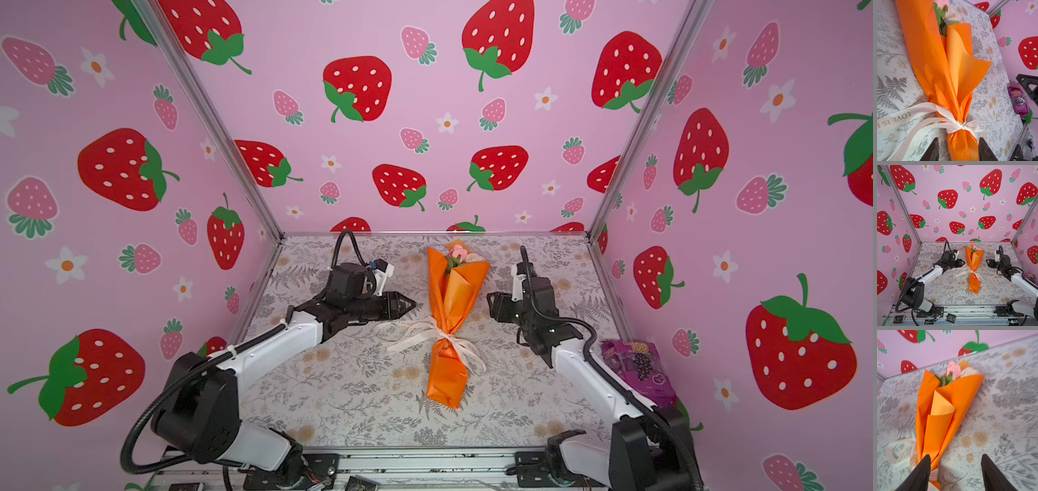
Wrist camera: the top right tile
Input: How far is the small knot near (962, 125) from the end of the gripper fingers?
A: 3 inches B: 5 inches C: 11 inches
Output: B
